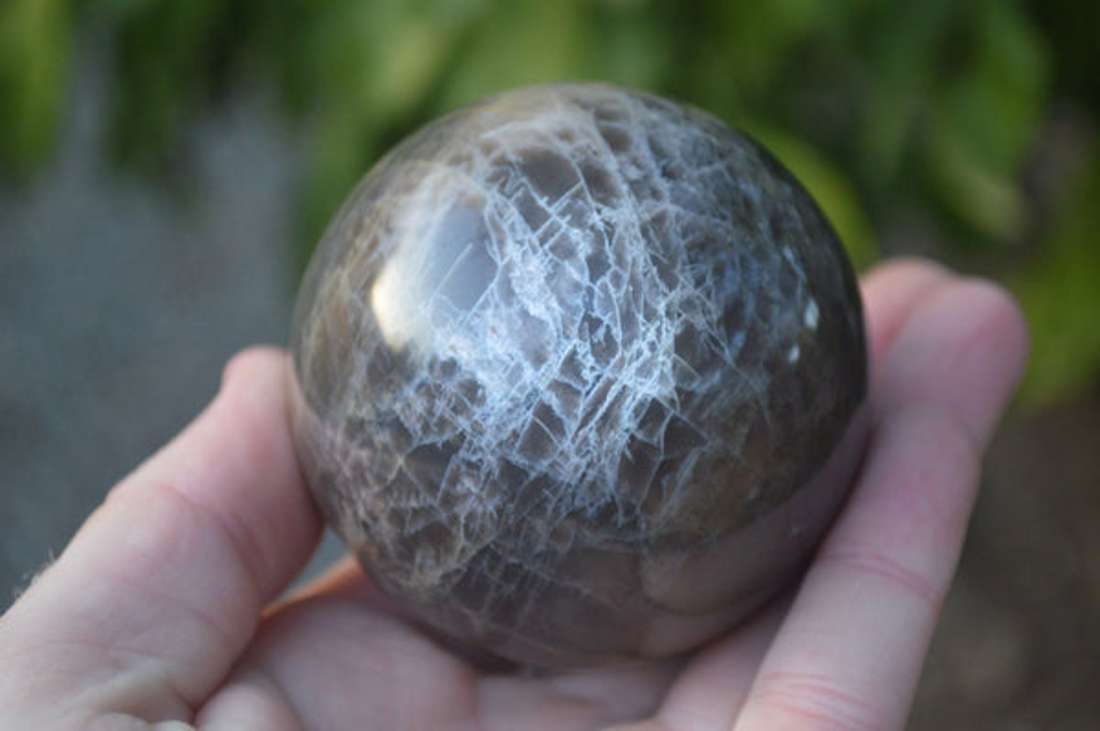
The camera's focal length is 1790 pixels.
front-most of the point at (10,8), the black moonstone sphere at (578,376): black moonstone sphere at (578,376)
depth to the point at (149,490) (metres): 0.21
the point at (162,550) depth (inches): 8
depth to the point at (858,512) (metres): 0.22
